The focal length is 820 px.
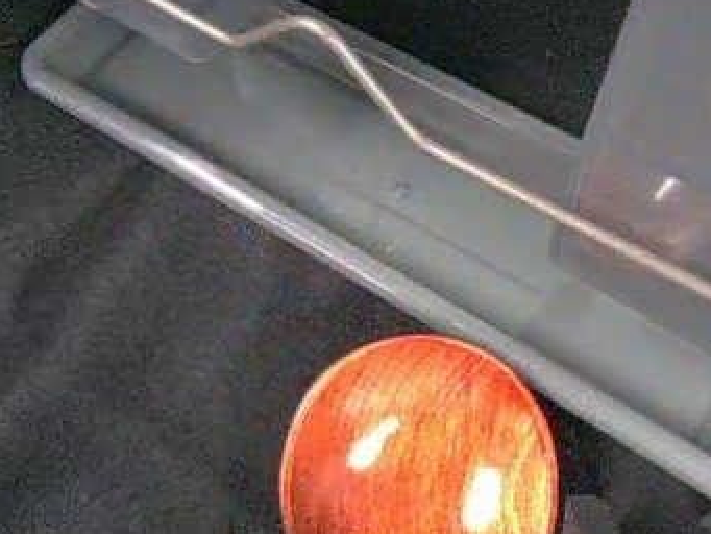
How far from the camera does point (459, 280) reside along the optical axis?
22.0cm

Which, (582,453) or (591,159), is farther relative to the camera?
(582,453)

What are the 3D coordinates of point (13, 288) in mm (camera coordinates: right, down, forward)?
(-97, 6, 230)

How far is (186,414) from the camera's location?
0.216 m

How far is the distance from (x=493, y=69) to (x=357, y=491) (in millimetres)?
142

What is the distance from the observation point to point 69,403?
0.712 ft

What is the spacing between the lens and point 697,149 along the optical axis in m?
0.127

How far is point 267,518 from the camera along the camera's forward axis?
206 millimetres

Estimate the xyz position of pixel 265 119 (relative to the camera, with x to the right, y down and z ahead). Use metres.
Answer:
(-0.026, -0.044, 0.241)

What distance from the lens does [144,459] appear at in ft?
0.693

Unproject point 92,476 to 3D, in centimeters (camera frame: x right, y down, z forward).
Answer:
(-6.7, 5.3, 21.0)

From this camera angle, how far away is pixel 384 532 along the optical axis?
7.52 inches

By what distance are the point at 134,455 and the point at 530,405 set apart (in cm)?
10.0

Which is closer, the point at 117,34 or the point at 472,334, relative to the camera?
the point at 472,334

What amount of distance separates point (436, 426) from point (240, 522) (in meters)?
0.055

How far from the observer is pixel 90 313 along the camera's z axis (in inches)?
8.96

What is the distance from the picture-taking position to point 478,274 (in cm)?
22.1

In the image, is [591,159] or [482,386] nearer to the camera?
[591,159]

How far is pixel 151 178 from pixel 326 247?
0.213 ft

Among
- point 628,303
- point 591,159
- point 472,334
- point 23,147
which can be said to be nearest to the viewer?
point 591,159

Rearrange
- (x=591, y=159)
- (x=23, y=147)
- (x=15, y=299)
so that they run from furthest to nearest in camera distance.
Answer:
1. (x=23, y=147)
2. (x=15, y=299)
3. (x=591, y=159)

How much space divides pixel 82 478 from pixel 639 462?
5.50 inches

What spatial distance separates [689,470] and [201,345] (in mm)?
125
